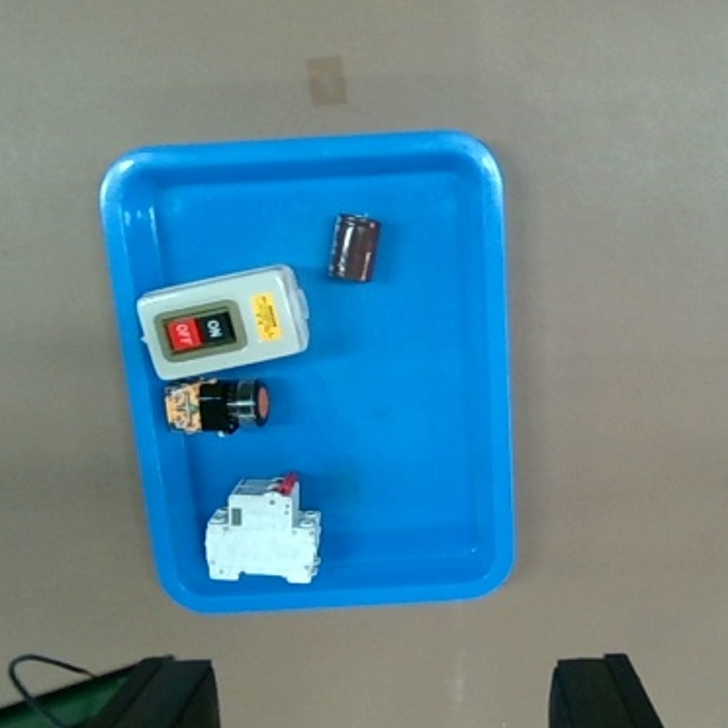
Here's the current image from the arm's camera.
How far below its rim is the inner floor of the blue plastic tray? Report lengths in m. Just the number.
0.031
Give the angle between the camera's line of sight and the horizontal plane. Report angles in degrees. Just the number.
78
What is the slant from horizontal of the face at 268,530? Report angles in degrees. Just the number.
2
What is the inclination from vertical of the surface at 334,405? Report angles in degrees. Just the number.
90
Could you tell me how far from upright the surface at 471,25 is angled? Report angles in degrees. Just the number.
90
